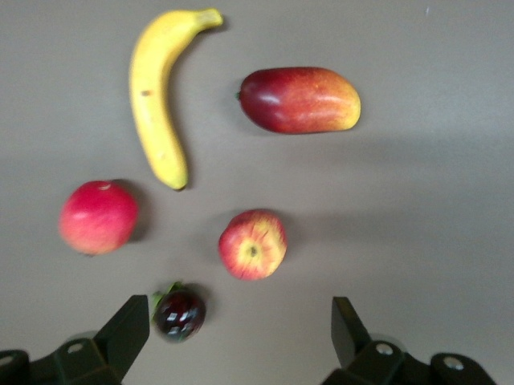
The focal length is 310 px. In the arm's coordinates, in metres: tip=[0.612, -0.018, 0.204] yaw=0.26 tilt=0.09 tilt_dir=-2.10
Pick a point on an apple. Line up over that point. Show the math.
Apple: at (252, 244)
Where the gripper would land: (258, 235)
Error right in the image ≈ -0.006 m
Error up in the image ≈ -0.009 m
Image right, in the arm's axes = (cos(yaw), sin(yaw)) = (cos(0.26), sin(0.26)) = (0.966, 0.257)
Image up, in the arm's axes = (-sin(yaw), cos(yaw)) = (-0.257, 0.966)
Move = error right * image right + error up * image up = -0.006 * (0.966, 0.257) + (-0.009) * (-0.257, 0.966) = (-0.003, -0.010) m
Goal = tip + move = (0.612, -0.018) + (-0.003, -0.010) = (0.609, -0.028) m
Distance to move = sqrt((-0.003)^2 + (-0.010)^2) = 0.010 m
Lined up before the move (within 0.02 m)? 0.010 < 0.02, so yes
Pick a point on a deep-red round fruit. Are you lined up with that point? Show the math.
Deep-red round fruit: at (98, 216)
Where the gripper would land: (258, 235)
Error right in the image ≈ -0.163 m
Error up in the image ≈ 0.022 m
Image right, in the arm's axes = (cos(yaw), sin(yaw)) = (cos(0.26), sin(0.26)) = (0.966, 0.257)
Image up, in the arm's axes = (-sin(yaw), cos(yaw)) = (-0.257, 0.966)
Move = error right * image right + error up * image up = -0.163 * (0.966, 0.257) + 0.022 * (-0.257, 0.966) = (-0.163, -0.021) m
Goal = tip + move = (0.612, -0.018) + (-0.163, -0.021) = (0.449, -0.039) m
Distance to move = sqrt((-0.163)^2 + (-0.021)^2) = 0.164 m
Lined up (within 0.02 m)? 0.164 >= 0.02, so no
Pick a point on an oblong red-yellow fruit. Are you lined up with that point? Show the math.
Oblong red-yellow fruit: at (300, 99)
Where the gripper would land: (258, 235)
Error right in the image ≈ 0.041 m
Error up in the image ≈ 0.131 m
Image right, in the arm's axes = (cos(yaw), sin(yaw)) = (cos(0.26), sin(0.26)) = (0.966, 0.257)
Image up, in the arm's axes = (-sin(yaw), cos(yaw)) = (-0.257, 0.966)
Move = error right * image right + error up * image up = 0.041 * (0.966, 0.257) + 0.131 * (-0.257, 0.966) = (0.006, 0.137) m
Goal = tip + move = (0.612, -0.018) + (0.006, 0.137) = (0.618, 0.119) m
Distance to move = sqrt(0.006^2 + 0.137^2) = 0.137 m
Lined up (within 0.02 m)? 0.137 >= 0.02, so no
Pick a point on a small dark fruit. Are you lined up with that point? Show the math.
Small dark fruit: at (178, 313)
Where the gripper would land: (258, 235)
Error right in the image ≈ -0.094 m
Error up in the image ≈ -0.096 m
Image right, in the arm's axes = (cos(yaw), sin(yaw)) = (cos(0.26), sin(0.26)) = (0.966, 0.257)
Image up, in the arm's axes = (-sin(yaw), cos(yaw)) = (-0.257, 0.966)
Move = error right * image right + error up * image up = -0.094 * (0.966, 0.257) + (-0.096) * (-0.257, 0.966) = (-0.066, -0.117) m
Goal = tip + move = (0.612, -0.018) + (-0.066, -0.117) = (0.546, -0.135) m
Distance to move = sqrt((-0.066)^2 + (-0.117)^2) = 0.134 m
Lined up (within 0.02 m)? 0.134 >= 0.02, so no
